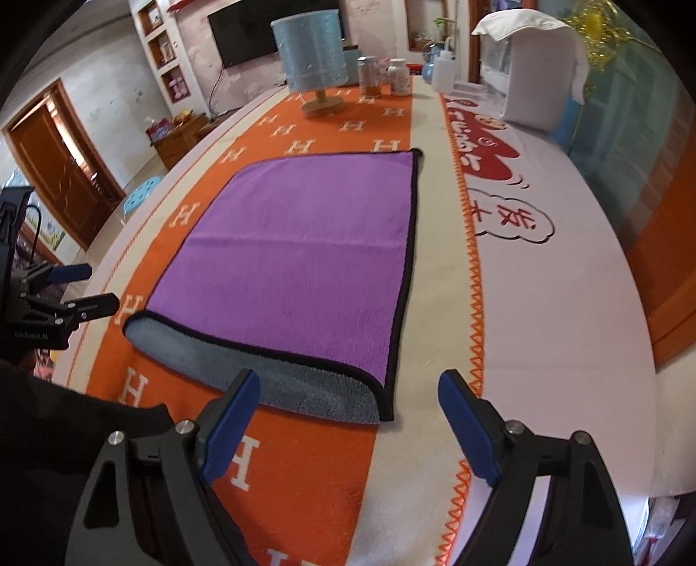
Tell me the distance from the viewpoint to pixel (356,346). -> It's about 20.5 centimetres away.
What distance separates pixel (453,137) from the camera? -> Around 36.9 centimetres.
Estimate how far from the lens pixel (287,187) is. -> It's roughly 32.7 centimetres from the lens.
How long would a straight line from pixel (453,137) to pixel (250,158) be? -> I'd say 36.1 centimetres.
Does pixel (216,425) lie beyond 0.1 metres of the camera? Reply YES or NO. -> NO.
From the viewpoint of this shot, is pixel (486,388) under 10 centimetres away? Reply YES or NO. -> NO.
